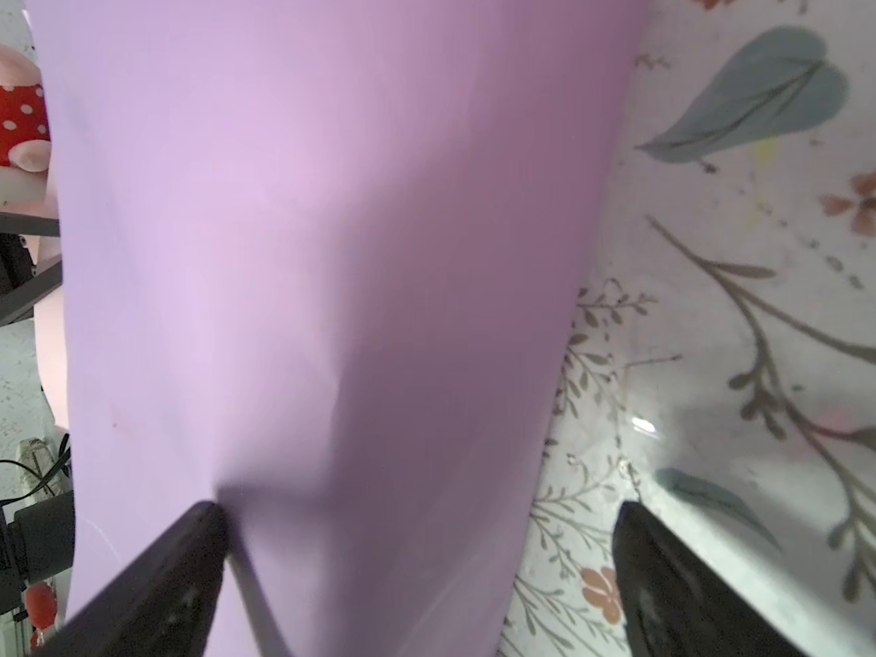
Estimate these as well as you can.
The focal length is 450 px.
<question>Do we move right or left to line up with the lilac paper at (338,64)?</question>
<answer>Left.</answer>
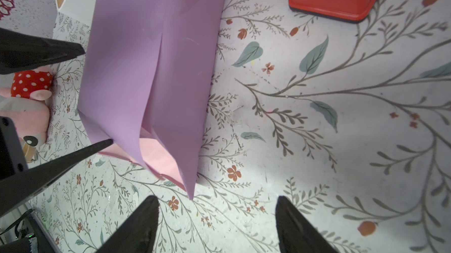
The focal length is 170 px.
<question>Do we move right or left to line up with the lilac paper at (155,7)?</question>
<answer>Left.</answer>
